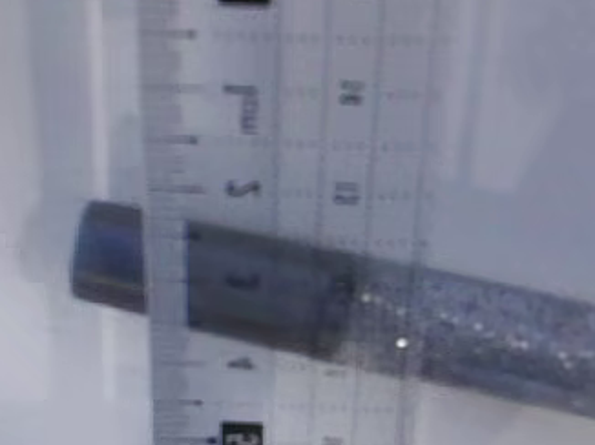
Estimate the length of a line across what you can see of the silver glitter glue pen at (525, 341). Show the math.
True size: about 1.4 cm
Edge pixels: (514, 397), (536, 292)
Size in the image = sqrt((536 - 514)^2 + (397 - 292)^2) = 107 px
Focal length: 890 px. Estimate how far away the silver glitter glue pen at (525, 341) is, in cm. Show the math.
Distance = focal length * true size / size in the image = 890 * 1.4 / 107 = 11.6 cm
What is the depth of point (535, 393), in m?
0.12
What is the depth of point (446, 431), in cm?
13.0
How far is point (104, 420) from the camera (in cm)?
13.0
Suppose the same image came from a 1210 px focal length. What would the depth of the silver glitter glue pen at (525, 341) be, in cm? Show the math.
Distance = focal length * true size / size in the image = 1210 * 1.4 / 107 = 15.8 cm
